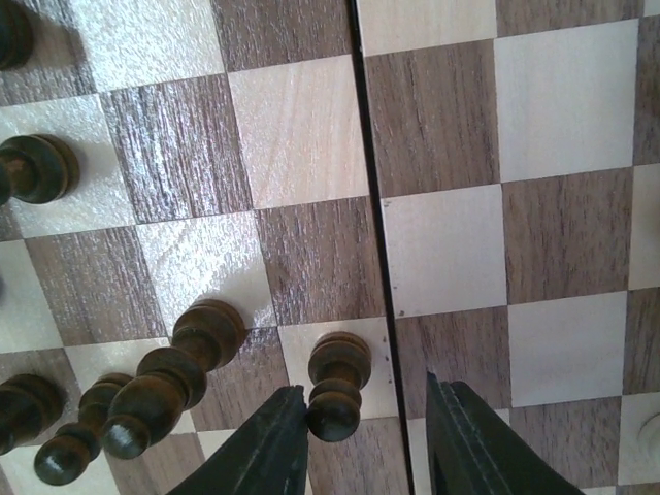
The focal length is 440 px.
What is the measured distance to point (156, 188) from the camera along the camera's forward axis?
4.26 inches

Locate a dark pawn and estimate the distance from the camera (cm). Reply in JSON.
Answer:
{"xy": [337, 384], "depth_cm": 9.6}

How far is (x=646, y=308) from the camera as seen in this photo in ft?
0.340

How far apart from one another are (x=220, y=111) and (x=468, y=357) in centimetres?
8.5

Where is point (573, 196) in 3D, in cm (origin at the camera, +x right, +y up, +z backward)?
(5.6, 1.2, -9.8)

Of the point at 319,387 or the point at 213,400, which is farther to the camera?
the point at 213,400

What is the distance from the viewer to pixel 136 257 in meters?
0.114

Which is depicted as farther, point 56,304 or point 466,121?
point 56,304

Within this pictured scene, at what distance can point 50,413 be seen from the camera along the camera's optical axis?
0.419 feet

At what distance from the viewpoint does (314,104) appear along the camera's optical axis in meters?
0.098

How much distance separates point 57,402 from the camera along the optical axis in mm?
129

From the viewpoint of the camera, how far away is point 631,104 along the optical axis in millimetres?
91

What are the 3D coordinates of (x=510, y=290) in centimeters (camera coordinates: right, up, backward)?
(4.5, -1.1, -10.6)

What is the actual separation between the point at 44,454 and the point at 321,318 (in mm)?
69

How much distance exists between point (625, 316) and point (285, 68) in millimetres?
101

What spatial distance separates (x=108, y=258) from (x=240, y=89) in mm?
54

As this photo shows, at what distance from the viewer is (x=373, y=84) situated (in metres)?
0.095
